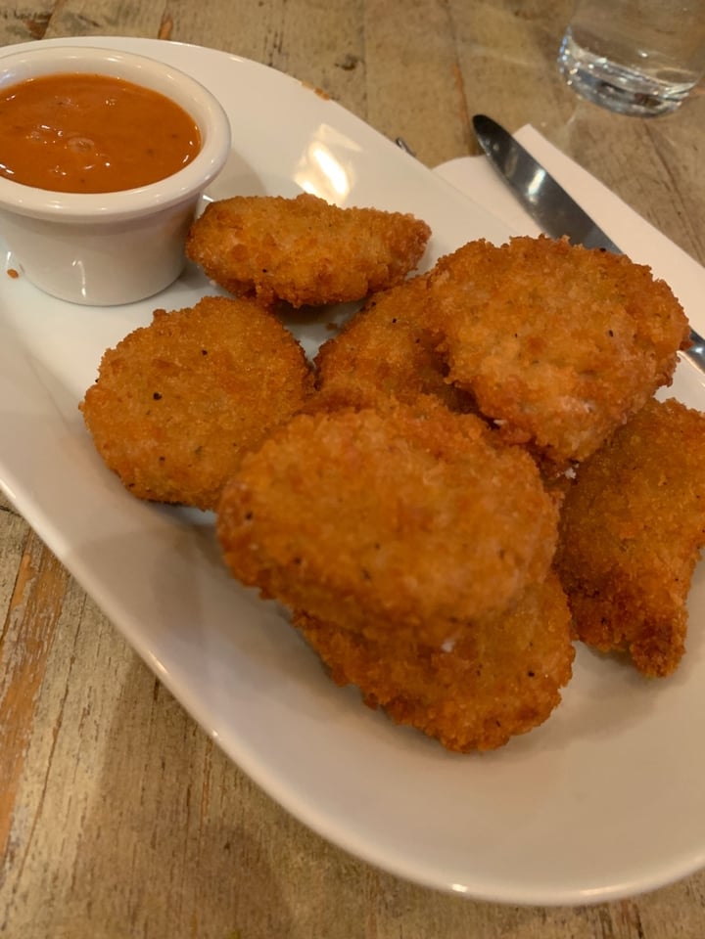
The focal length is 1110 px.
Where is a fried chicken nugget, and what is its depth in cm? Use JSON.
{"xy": [388, 519], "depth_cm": 22.3}
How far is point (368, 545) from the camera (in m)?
0.220
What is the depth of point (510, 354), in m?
0.263
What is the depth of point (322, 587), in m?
0.220
